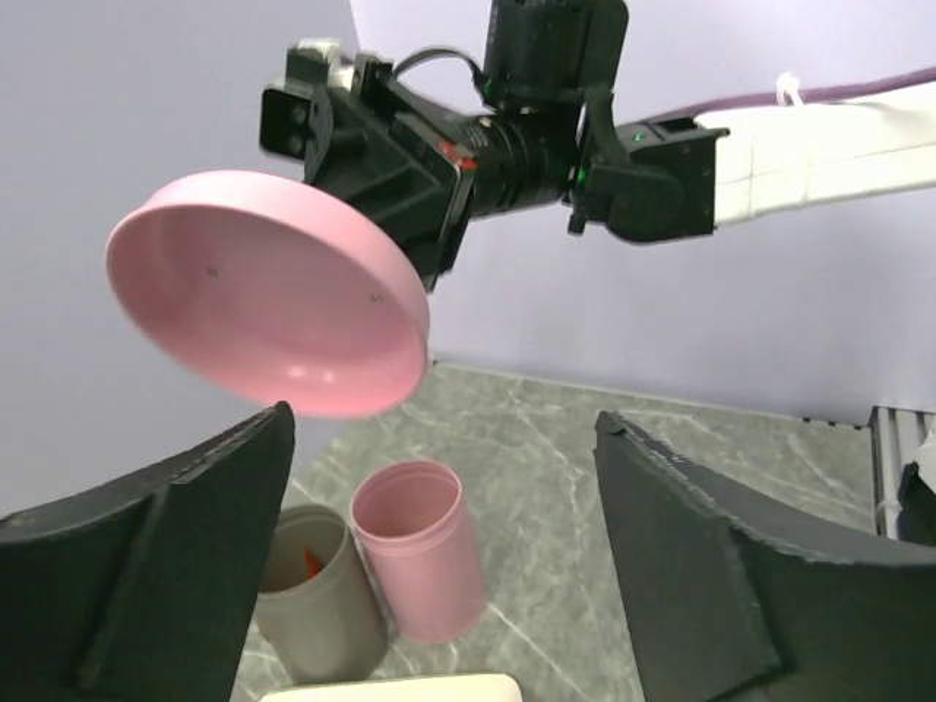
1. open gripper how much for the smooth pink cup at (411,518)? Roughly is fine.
roughly 0.10 m
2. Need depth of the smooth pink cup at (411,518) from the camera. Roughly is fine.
About 0.61 m.
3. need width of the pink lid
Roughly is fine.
0.11 m wide.
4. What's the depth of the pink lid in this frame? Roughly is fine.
0.22 m from the camera.
